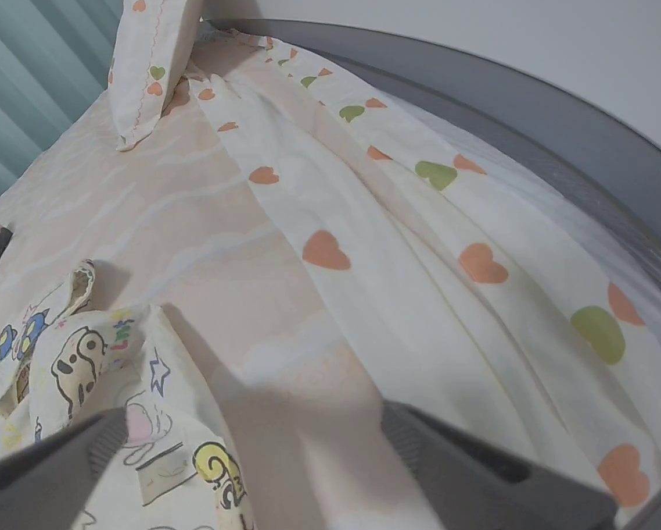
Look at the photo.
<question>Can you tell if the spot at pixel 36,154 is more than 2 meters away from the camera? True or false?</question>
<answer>False</answer>
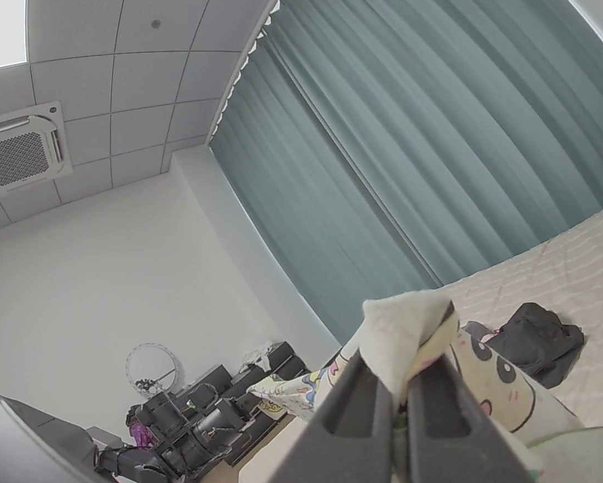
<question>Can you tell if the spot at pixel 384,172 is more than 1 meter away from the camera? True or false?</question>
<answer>True</answer>
